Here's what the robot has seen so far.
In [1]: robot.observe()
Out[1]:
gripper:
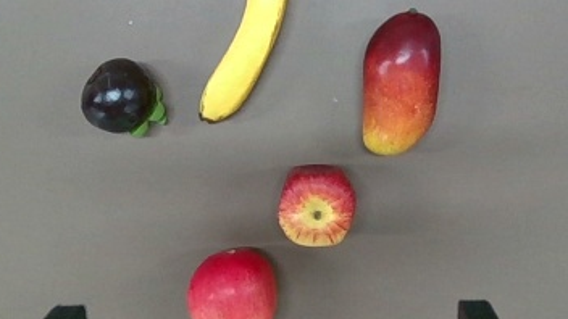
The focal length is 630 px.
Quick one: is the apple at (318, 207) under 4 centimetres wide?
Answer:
no
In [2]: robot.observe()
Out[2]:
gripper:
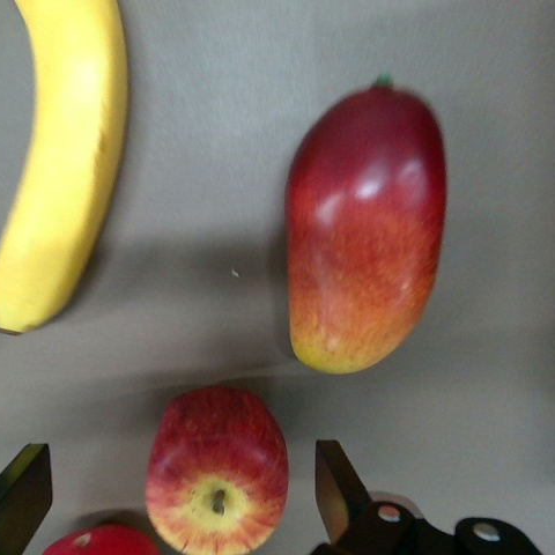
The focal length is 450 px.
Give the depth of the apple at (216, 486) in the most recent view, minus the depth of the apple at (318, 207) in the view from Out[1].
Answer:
-31.7 centimetres
